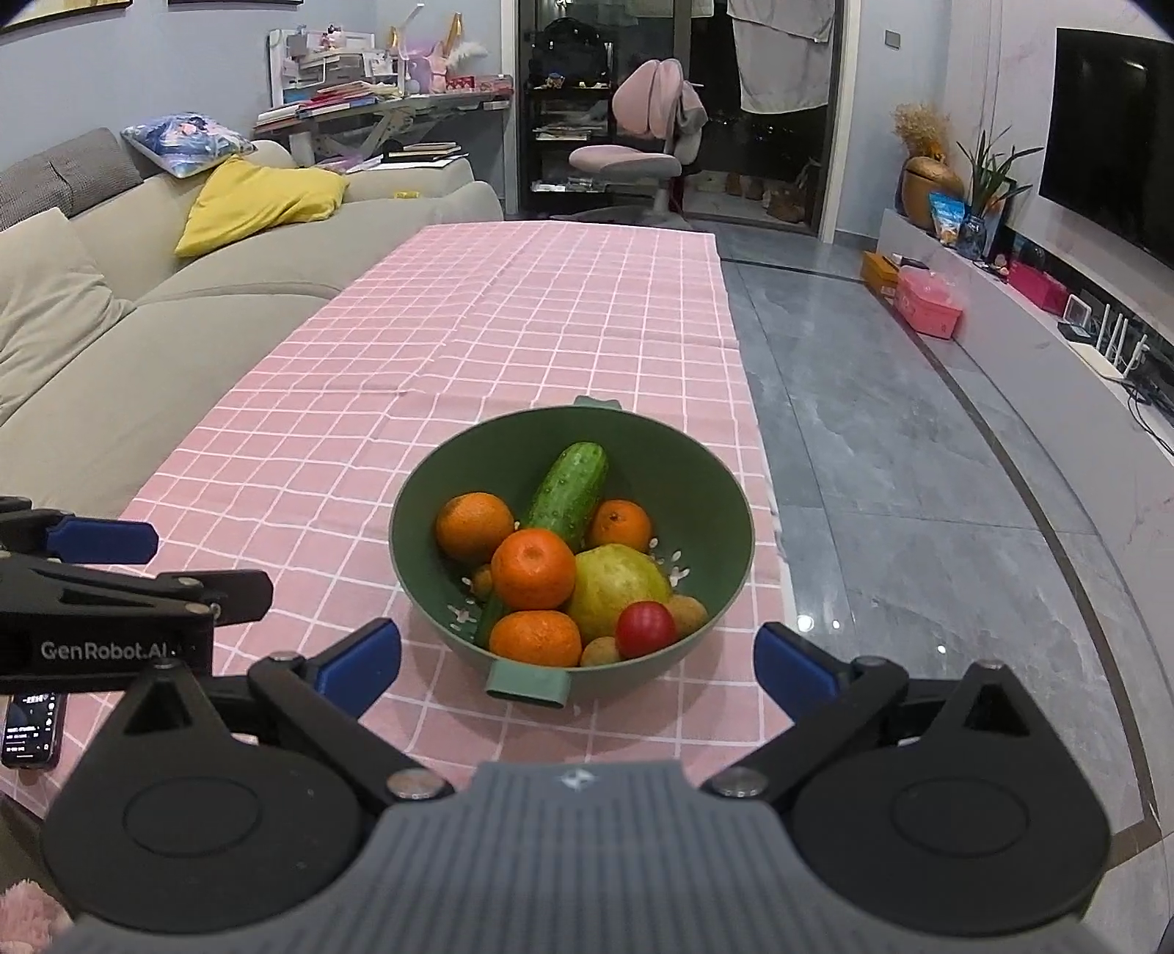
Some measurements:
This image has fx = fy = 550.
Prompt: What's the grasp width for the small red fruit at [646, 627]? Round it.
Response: 1 inch.

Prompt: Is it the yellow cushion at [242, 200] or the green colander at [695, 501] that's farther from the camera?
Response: The yellow cushion.

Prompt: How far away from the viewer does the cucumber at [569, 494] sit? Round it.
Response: 13 inches.

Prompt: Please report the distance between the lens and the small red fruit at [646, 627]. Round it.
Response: 9 inches.

